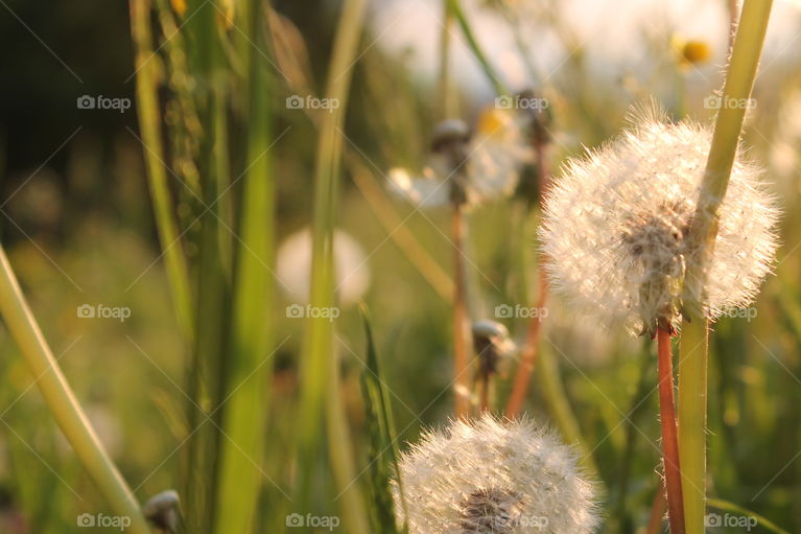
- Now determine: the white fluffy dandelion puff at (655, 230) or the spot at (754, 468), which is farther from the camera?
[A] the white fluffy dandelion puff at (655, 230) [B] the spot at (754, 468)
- B
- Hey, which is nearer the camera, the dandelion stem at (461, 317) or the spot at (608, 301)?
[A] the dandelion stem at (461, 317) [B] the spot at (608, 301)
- B
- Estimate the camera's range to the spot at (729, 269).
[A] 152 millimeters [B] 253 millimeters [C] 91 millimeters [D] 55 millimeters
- B
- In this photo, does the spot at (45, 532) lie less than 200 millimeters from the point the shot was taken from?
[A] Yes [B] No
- B
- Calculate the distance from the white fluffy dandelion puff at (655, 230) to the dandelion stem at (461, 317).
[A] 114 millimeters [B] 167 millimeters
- A
